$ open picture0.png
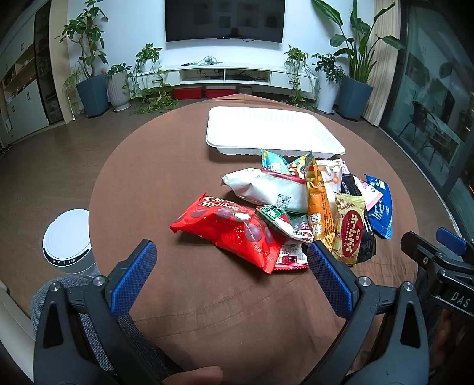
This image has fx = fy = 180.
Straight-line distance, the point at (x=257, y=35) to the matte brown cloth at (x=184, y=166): 93.0 inches.
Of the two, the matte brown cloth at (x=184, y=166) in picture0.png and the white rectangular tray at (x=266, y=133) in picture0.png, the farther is the white rectangular tray.
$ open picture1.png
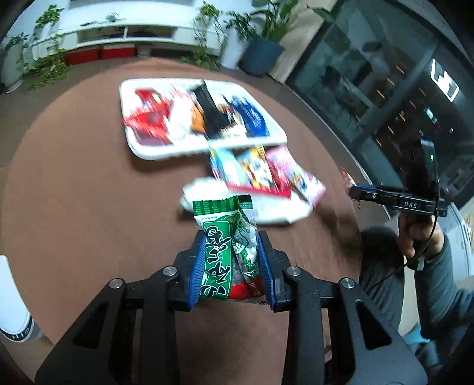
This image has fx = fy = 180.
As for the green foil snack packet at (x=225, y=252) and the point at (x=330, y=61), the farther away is the point at (x=330, y=61).
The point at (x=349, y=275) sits 9.6 inches from the camera.
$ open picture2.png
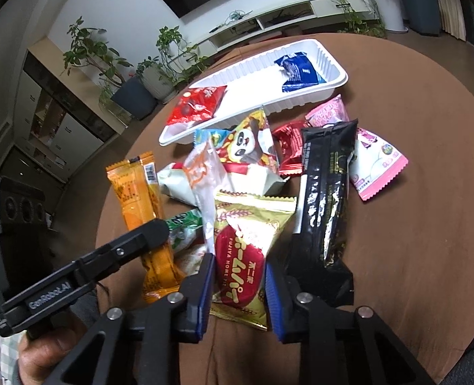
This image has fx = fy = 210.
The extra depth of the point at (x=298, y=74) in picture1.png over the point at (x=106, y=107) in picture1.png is 87.8 inches.
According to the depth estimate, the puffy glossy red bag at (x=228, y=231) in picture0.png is 8.4 inches from the camera.
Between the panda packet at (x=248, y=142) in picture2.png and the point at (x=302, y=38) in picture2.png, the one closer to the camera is the panda packet at (x=248, y=142) in picture2.png.
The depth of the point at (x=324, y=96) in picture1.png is 94.3 inches.
